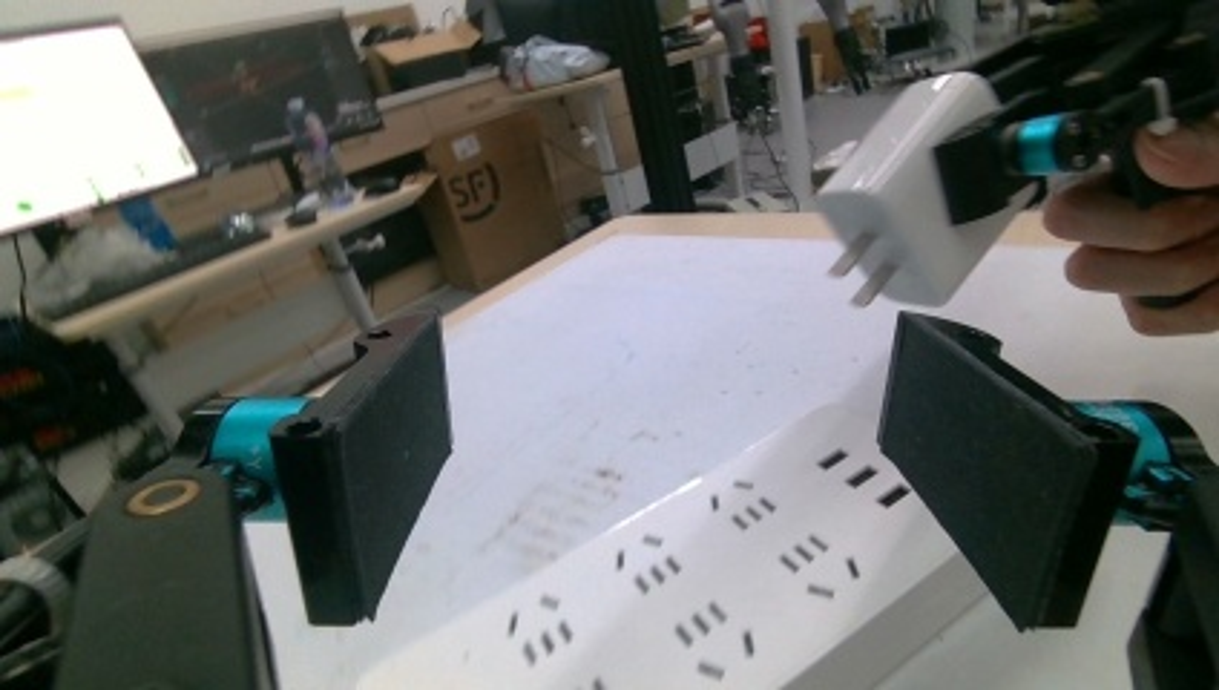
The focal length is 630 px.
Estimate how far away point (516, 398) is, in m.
0.404
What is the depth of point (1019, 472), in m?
0.076
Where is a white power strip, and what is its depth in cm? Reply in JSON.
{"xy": [780, 582], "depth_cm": 19.7}
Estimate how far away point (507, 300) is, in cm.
56.9
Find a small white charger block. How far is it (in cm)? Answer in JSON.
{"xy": [915, 251], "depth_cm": 17.0}
